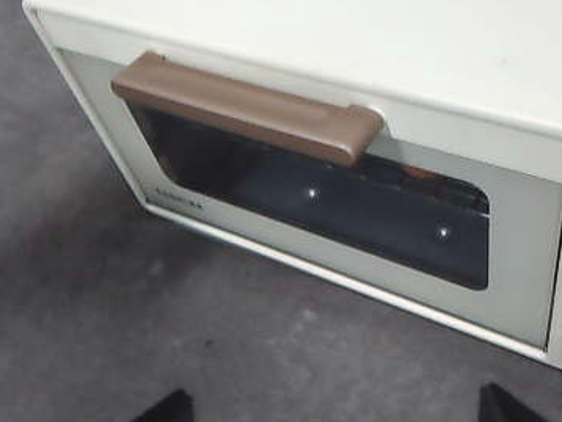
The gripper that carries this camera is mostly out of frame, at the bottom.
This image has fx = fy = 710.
Q1. On which side, left or right, of the fingers is the oven seen at (448, 72)?
[1] left
[2] right
A1. [2]

Q2. The oven seen at (448, 72): how far above or below the gripper axis, as the wrist camera sees it?
[1] up by 3.2 centimeters
[2] down by 3.2 centimeters
A2. [1]

Q3. After going 28 centimeters forward, am I still short of the oven seen at (448, 72)?
[1] No
[2] Yes
A3. [1]

